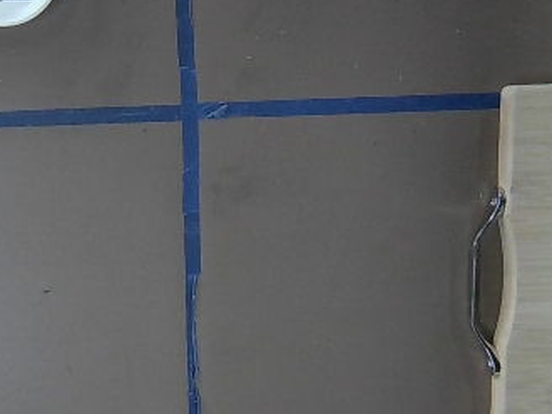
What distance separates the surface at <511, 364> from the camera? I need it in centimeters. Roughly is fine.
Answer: approx. 50 cm
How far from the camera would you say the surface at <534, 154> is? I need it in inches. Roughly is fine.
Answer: approx. 19 in
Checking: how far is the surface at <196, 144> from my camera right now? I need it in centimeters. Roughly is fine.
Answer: approx. 47 cm
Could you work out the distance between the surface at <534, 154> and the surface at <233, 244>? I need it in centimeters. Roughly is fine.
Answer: approx. 19 cm
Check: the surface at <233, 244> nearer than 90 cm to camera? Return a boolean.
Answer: true
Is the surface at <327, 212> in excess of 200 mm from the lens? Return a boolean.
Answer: true
